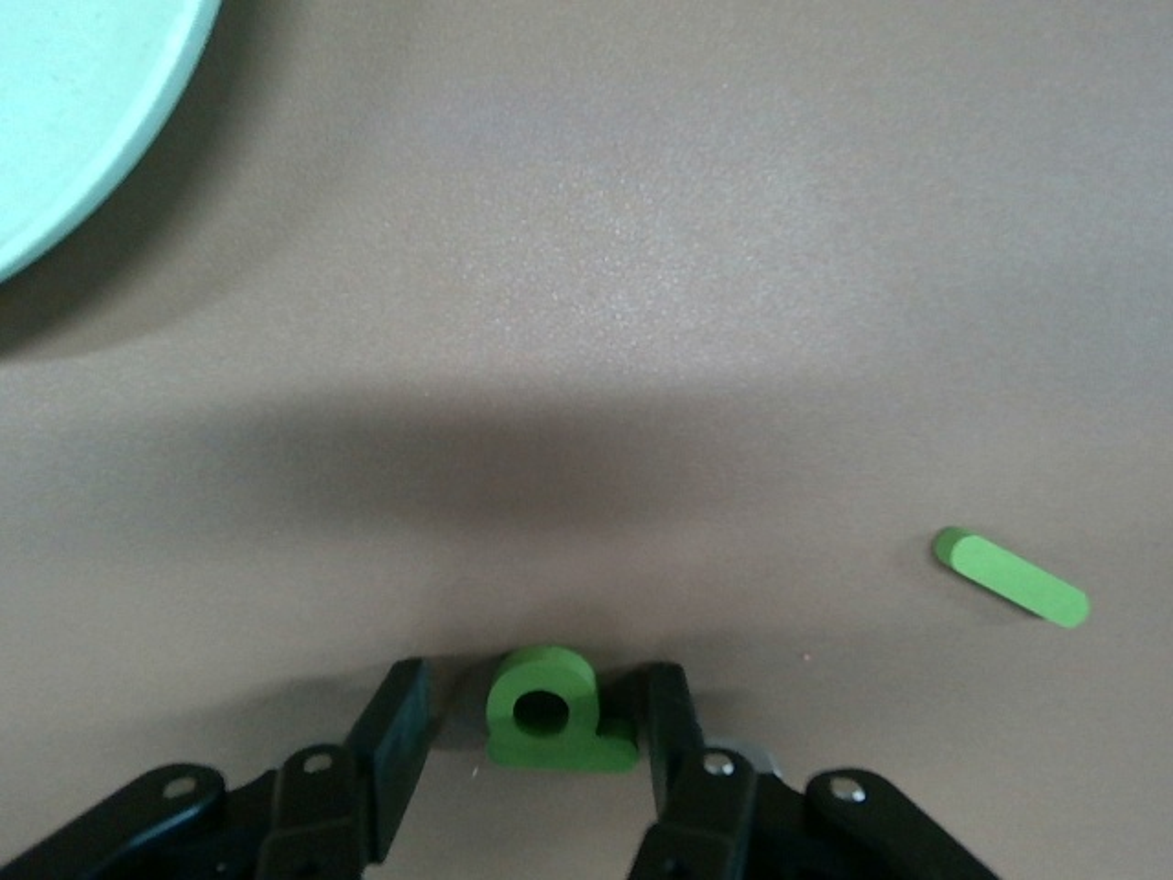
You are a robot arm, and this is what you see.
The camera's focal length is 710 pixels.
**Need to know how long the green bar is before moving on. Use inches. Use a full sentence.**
In real life, the green bar is about 1.4 inches long.

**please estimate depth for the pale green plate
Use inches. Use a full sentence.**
In camera coordinates, the pale green plate has a depth of 5.2 inches.

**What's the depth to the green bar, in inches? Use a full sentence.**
From the viewpoint of this photo, the green bar is 5.7 inches away.

